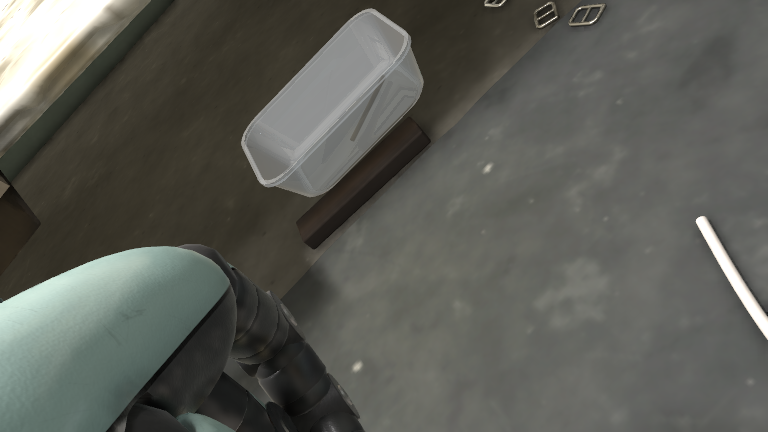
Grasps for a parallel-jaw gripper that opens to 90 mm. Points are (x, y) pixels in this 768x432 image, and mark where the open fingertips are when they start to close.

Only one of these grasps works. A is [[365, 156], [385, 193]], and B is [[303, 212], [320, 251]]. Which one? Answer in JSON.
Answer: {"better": "A", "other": "off_balance"}

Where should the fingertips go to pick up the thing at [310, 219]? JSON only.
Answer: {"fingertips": [[384, 133], [402, 185]]}

